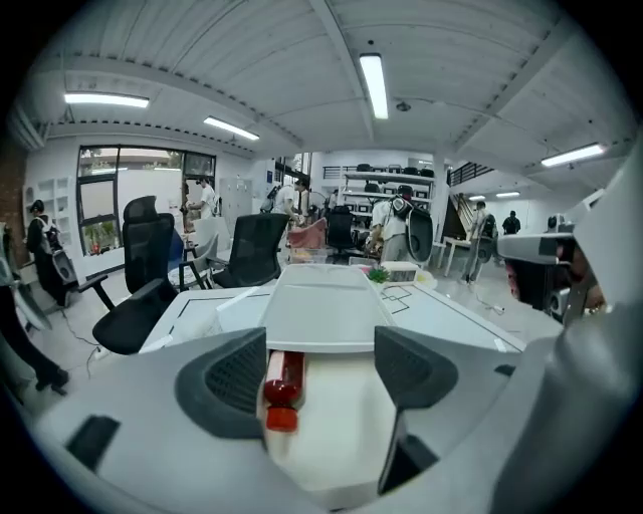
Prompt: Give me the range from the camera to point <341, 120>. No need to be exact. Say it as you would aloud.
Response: two hundred thirty-two centimetres

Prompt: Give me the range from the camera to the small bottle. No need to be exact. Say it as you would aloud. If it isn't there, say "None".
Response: thirteen centimetres

